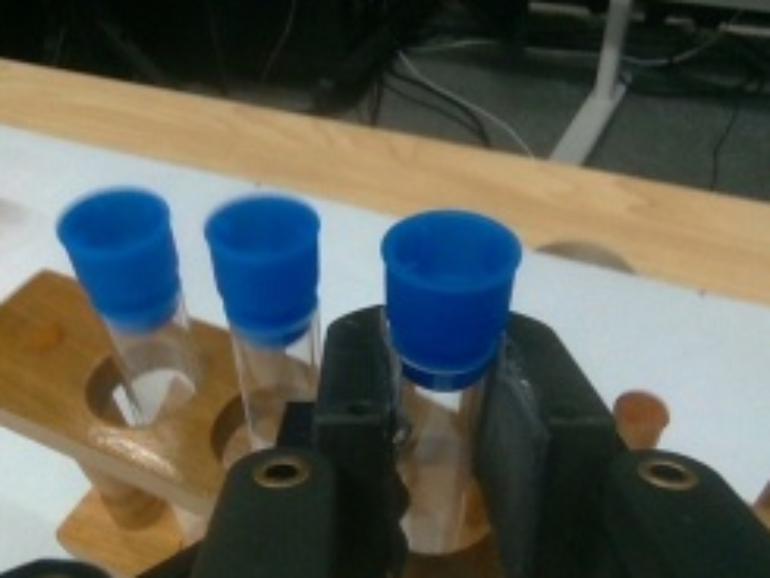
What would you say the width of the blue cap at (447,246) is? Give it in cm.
1.2 cm
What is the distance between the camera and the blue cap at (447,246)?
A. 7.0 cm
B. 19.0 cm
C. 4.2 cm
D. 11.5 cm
A
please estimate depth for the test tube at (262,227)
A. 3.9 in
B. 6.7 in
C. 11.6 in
A
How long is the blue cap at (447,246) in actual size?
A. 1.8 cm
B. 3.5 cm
A
